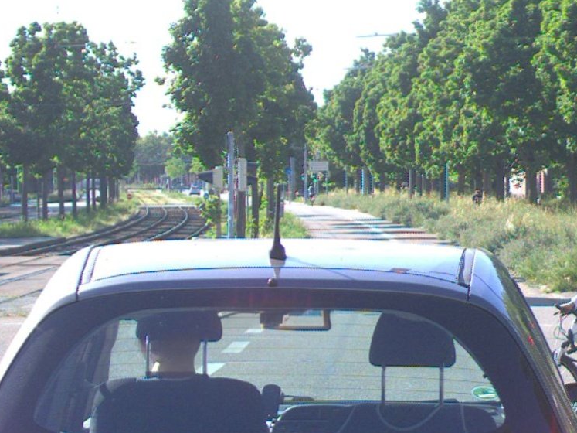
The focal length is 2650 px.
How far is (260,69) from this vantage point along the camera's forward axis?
5651 centimetres

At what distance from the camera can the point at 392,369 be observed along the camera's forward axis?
692cm

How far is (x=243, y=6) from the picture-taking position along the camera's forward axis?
56.4 meters

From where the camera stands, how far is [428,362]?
7247 mm

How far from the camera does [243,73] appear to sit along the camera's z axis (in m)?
56.6

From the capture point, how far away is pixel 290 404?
8.25 metres

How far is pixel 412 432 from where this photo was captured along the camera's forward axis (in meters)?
7.12
